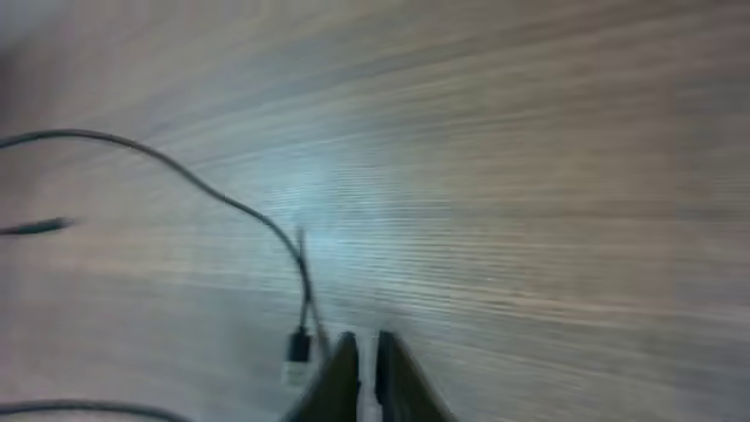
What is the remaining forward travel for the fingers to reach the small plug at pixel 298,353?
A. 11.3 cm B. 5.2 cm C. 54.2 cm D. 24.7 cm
A. 11.3 cm
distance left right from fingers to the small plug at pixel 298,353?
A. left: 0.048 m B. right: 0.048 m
A. left: 0.048 m
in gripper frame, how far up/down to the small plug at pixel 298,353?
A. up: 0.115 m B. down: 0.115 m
B. down: 0.115 m
